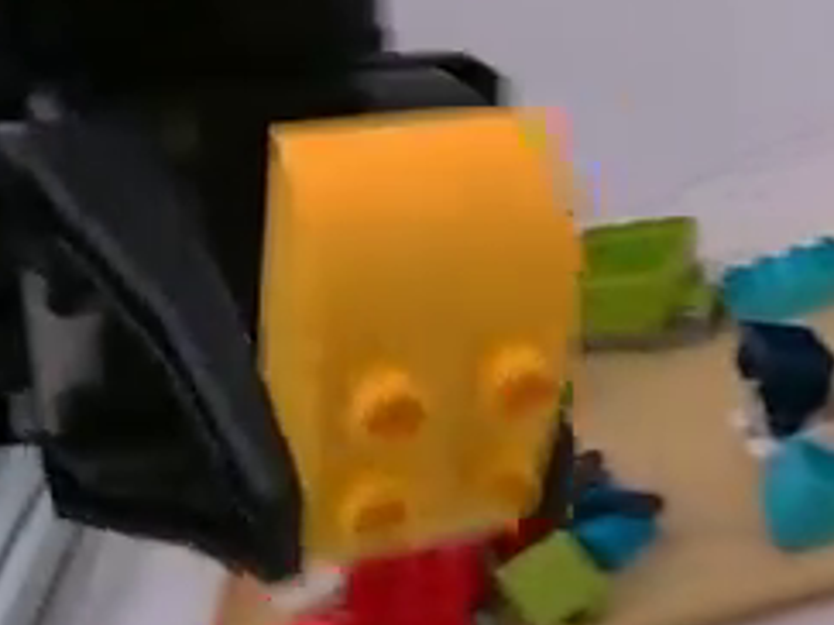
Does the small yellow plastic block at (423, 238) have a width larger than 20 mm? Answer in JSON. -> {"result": true}
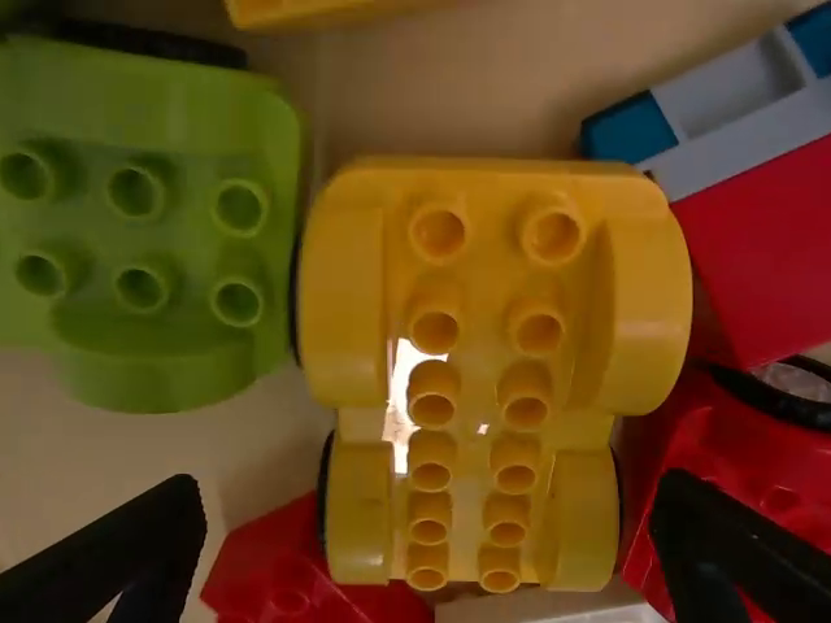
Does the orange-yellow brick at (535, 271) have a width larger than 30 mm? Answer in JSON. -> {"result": true}
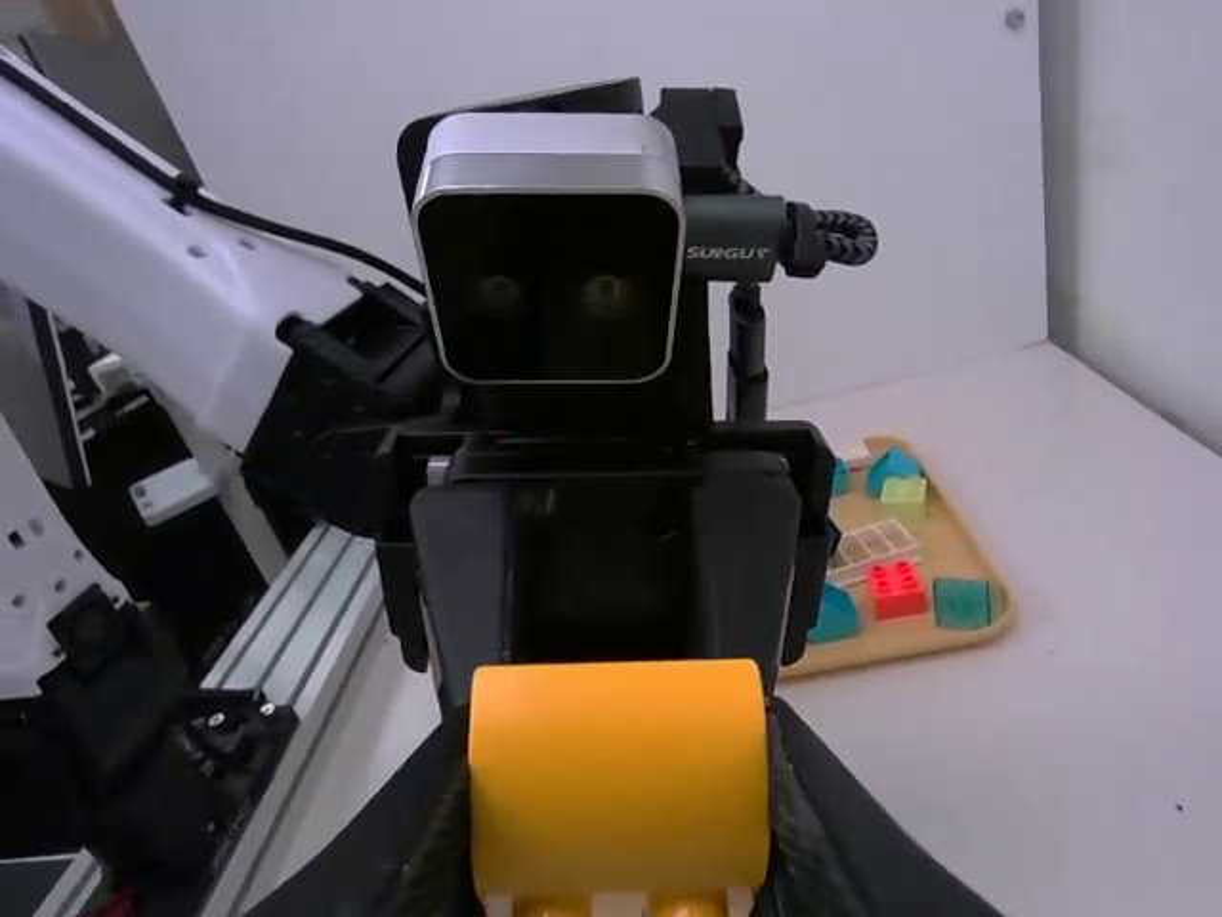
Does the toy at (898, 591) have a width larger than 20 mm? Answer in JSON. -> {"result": true}
